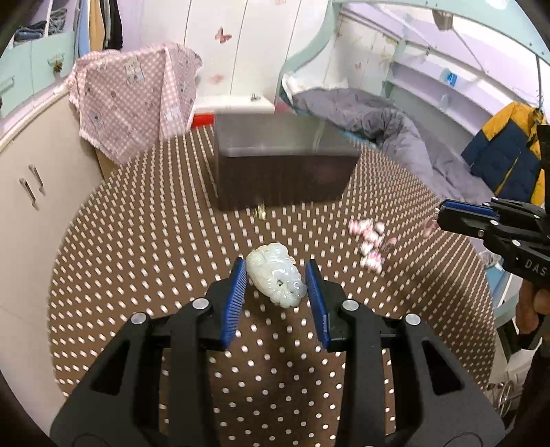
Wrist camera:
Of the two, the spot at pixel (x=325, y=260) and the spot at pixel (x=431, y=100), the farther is the spot at pixel (x=431, y=100).
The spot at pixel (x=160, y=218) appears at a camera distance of 182 millimetres.
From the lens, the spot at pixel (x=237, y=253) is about 175 millimetres away.
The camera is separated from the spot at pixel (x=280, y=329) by 135 millimetres.
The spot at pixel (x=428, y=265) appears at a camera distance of 197 millimetres.
